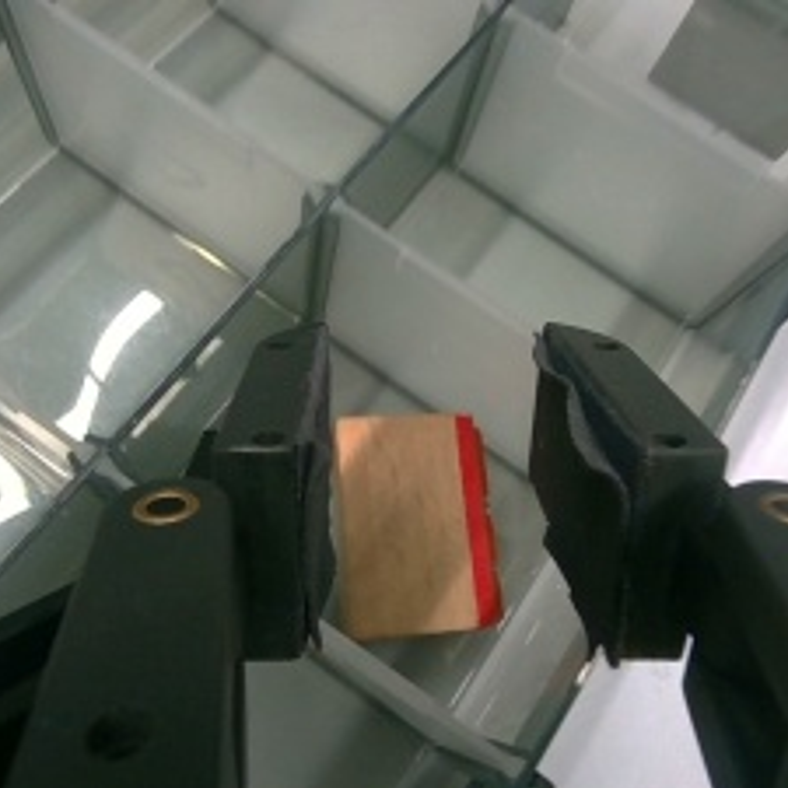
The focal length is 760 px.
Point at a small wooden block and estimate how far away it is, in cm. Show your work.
Location: (422, 583)
Edge pixels: (408, 417), (423, 630)
Span in pixels = sqrt((423 - 408)^2 + (630 - 417)^2) = 214 px
True span ≈ 3.2 cm
Depth = focal length * true span / span in pixels = 760 * 3.2 / 214 = 11.4 cm
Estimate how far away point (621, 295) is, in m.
0.159
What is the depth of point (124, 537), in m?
0.065
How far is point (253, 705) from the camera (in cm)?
12.4
